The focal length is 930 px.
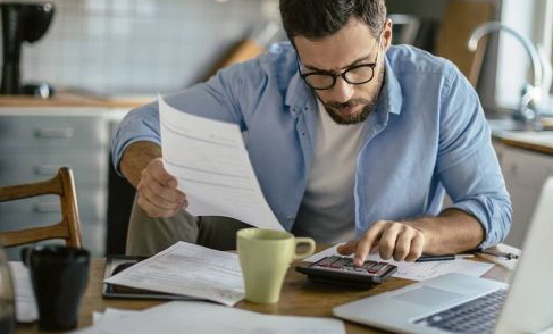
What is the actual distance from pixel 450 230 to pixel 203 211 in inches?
18.1

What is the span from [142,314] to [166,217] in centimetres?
52

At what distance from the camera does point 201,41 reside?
452cm

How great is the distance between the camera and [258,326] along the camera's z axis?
4.02 feet

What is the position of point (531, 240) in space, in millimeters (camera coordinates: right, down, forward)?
(311, 89, 1129)

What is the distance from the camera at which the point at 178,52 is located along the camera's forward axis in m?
4.49

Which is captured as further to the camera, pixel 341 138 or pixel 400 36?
pixel 400 36

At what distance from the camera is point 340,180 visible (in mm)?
2046

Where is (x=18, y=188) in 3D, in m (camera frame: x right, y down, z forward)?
(-0.50, 0.04, 1.80)

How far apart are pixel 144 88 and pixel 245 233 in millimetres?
3181

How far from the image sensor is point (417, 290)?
1427 mm

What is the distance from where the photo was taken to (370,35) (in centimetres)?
184

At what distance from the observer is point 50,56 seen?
4204 millimetres

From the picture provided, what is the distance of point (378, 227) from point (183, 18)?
3138 millimetres

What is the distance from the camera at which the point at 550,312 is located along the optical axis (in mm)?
1289

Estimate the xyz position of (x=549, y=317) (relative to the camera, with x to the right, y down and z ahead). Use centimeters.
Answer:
(38, 21, 129)

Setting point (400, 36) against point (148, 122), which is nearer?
point (148, 122)

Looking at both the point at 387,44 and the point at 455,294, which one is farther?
the point at 387,44

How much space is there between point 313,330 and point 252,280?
14 centimetres

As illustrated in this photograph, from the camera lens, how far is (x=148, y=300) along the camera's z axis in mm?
1347

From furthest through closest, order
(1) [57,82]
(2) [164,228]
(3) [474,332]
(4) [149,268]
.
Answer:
1. (1) [57,82]
2. (2) [164,228]
3. (4) [149,268]
4. (3) [474,332]

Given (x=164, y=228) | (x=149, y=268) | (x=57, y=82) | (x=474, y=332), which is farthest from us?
(x=57, y=82)

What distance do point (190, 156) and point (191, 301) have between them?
0.28m
